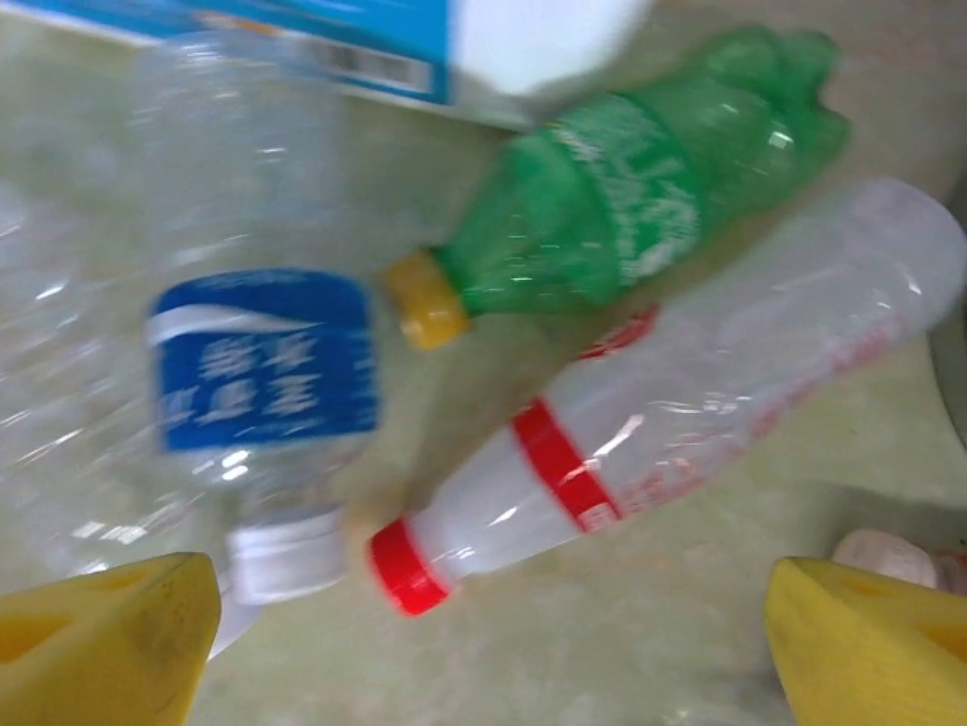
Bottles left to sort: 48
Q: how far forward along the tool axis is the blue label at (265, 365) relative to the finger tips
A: Approx. 6 cm.
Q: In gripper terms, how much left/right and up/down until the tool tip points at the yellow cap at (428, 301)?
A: Left by 2 cm, up by 0 cm.
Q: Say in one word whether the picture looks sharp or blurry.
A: Blurry
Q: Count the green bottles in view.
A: There is one green bottle in view.
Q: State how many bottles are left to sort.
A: There are 48 bottles left to sort.
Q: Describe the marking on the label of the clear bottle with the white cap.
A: It has white characters and a white curved stripe on a blue background.
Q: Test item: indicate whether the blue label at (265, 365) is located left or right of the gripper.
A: Left.
